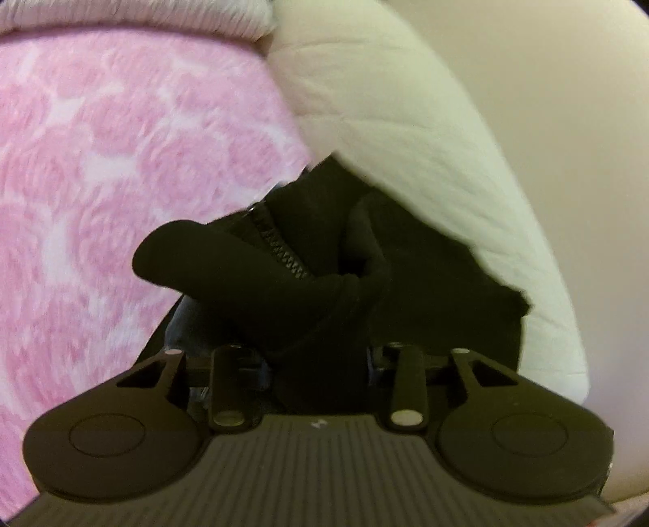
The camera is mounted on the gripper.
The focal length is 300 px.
Q: Less than 0.1 m from the camera: is that where the pink rose-patterned blanket at column 102, row 162 is?
A: no
Q: Tell me if the spot at pixel column 185, row 109 is beyond 0.7 m from the camera.
A: no
Q: If I'm looking through this camera, how far away is the spot at pixel column 166, row 296? Give it in m.
A: 0.280
